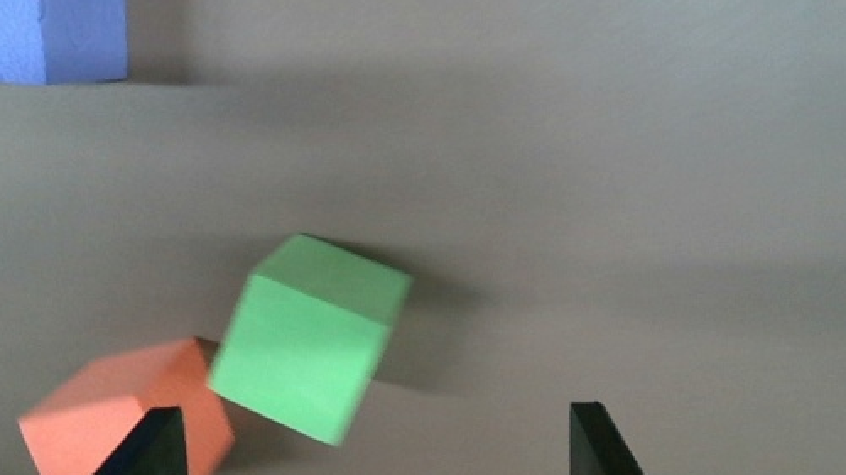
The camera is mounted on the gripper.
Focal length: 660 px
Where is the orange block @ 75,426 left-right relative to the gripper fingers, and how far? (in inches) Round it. 5 in left.
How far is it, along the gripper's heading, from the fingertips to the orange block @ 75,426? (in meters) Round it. Approximately 0.11 m.
